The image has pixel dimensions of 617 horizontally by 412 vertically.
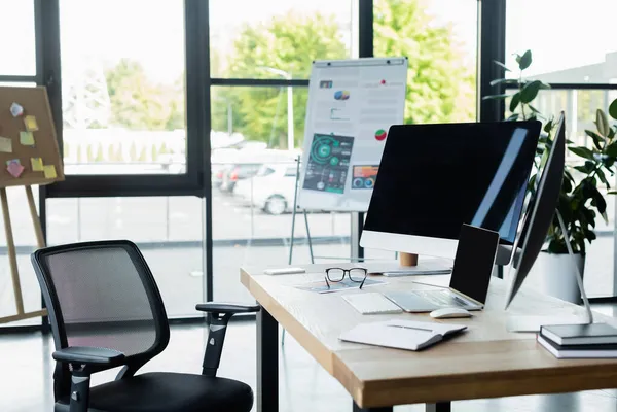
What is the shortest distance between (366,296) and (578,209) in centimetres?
343

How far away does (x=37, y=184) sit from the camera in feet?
15.4

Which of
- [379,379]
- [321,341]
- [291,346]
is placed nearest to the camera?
[379,379]

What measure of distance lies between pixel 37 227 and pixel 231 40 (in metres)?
1.80

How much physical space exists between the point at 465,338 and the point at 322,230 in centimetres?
374

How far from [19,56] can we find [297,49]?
1.86m

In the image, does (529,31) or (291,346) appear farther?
(529,31)

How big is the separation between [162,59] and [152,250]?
1.33m

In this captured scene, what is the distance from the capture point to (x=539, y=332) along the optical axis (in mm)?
1795

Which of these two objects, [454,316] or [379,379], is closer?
[379,379]

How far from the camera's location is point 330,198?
15.7 ft

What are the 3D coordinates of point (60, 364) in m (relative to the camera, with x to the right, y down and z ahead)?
(-0.72, 0.46, 2.24)

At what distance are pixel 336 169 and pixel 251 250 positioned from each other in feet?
3.55

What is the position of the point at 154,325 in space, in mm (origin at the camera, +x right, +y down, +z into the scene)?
(-512, 399, 2553)

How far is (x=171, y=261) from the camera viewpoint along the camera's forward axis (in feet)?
17.7

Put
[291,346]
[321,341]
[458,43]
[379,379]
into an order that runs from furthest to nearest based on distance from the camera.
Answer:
[458,43], [291,346], [321,341], [379,379]

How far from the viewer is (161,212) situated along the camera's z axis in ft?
17.4

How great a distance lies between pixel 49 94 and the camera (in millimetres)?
4961

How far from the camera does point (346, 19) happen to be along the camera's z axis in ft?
17.9

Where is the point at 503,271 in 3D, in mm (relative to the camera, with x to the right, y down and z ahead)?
(1519, 509, 5973)

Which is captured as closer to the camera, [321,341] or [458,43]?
[321,341]

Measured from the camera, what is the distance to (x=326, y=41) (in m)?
5.43

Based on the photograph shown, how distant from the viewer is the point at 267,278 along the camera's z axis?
262 cm
